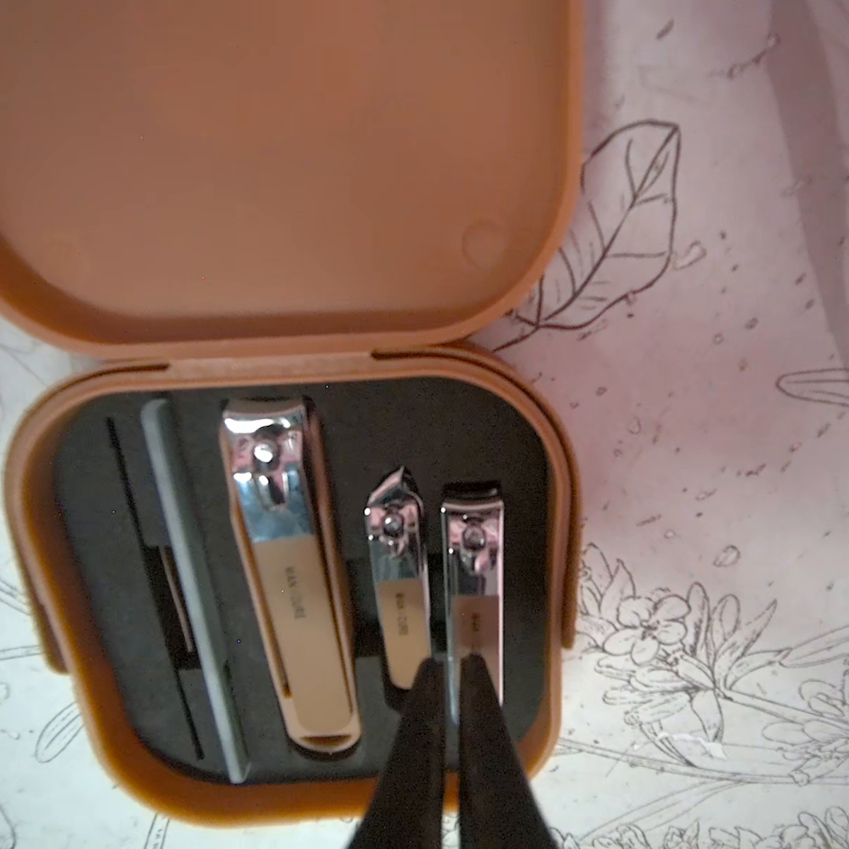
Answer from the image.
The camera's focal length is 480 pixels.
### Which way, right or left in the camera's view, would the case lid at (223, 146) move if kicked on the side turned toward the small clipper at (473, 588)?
Left.

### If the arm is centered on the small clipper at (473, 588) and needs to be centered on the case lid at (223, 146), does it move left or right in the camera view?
Left.

